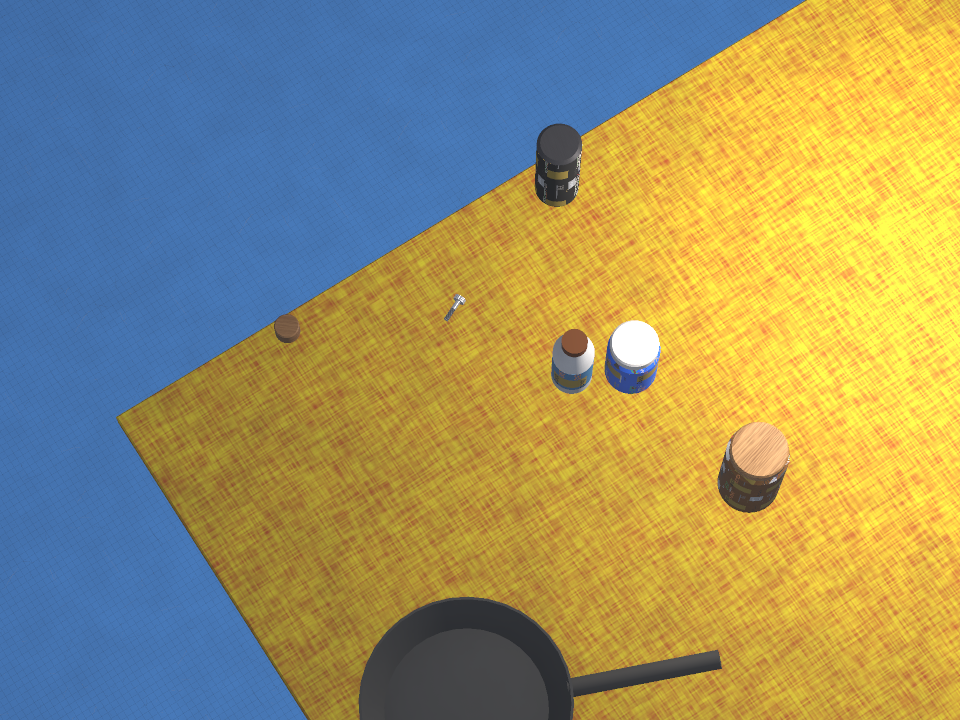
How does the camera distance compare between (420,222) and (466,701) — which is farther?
(420,222)

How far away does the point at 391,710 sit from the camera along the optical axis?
2903 mm

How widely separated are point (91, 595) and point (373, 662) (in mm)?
1061

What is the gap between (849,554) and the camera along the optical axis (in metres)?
2.965

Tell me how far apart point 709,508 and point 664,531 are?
0.060 meters

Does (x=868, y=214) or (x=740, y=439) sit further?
(x=868, y=214)

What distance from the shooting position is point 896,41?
3179 millimetres

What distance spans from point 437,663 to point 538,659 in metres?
0.115

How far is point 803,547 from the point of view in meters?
2.968

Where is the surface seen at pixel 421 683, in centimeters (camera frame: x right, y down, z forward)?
(-6.6, 36.6, 291.3)

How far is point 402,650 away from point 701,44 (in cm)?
154.3

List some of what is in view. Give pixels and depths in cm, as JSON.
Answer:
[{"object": "bottle", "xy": [572, 362], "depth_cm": 294.2}, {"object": "cylinder", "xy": [287, 328], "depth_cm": 303.5}]

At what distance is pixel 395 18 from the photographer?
13.623 ft

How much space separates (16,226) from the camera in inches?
158.89

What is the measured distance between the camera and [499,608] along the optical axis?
2.905 m

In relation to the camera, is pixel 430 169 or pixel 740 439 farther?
pixel 430 169

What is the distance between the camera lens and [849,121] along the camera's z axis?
10.314 ft

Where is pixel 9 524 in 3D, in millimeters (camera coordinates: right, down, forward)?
(-709, 248, 3877)
